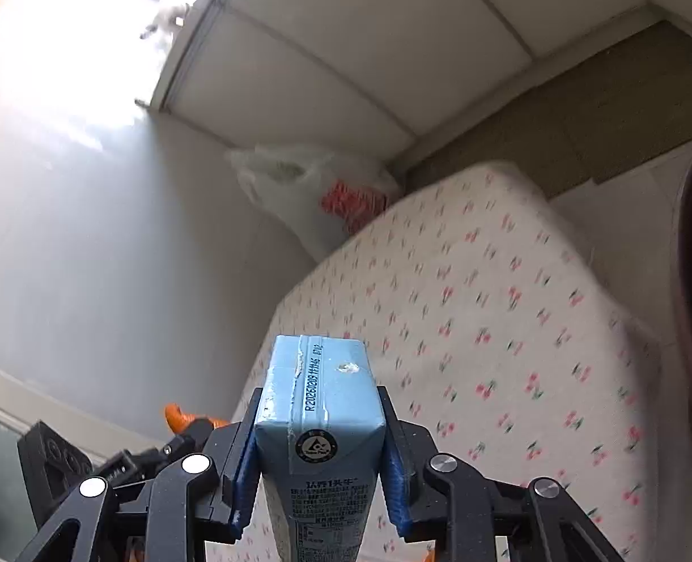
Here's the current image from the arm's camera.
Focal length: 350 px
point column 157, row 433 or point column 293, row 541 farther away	point column 157, row 433
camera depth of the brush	no brush visible
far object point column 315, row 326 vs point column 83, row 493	point column 315, row 326
